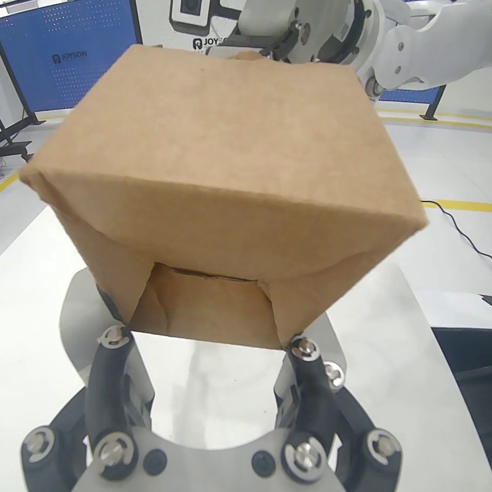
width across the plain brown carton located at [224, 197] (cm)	11
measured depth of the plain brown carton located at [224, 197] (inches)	2
